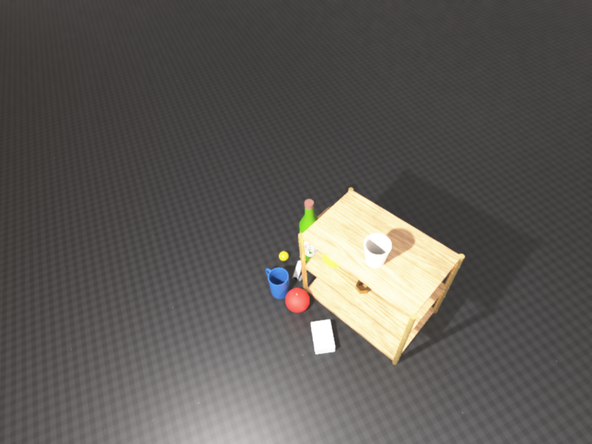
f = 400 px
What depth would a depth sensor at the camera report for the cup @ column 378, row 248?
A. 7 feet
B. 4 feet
B. 4 feet
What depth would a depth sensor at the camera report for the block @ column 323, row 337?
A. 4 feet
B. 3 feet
A. 4 feet
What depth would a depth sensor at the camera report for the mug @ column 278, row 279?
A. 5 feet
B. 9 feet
A. 5 feet
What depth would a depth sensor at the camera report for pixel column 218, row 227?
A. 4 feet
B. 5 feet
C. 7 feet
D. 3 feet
B. 5 feet
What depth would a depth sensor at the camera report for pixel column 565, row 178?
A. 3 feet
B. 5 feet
B. 5 feet
